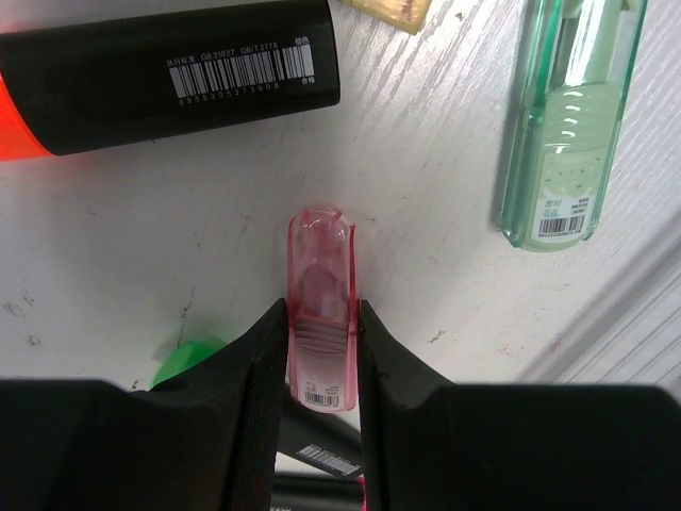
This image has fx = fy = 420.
Input: Relative to the gripper, how far over to the left or right is the glossy pale green highlighter at [585, 39]?
Output: Right 6cm
Input: If the gripper moves 5cm in the direction it points, is it still short of the glossy pale green highlighter at [585, 39], or not? Answer yes or no.
Output: No
Input: Relative to the gripper, is the orange cap at [19, 144] on the left? Answer yes or no.
Output: Yes
Input: whats the distance gripper tips -> the pink highlighter at [322, 276]
Output: 2cm
Input: Camera-to-orange cap at [19, 144] range?
Output: 10cm
